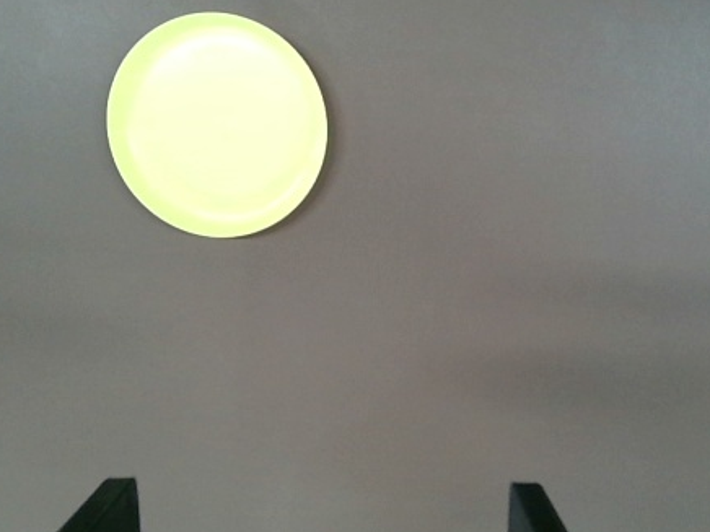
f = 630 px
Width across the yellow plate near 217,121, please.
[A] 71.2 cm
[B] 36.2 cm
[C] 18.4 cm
[C] 18.4 cm

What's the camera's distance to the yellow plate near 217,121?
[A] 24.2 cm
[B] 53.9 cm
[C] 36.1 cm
[B] 53.9 cm

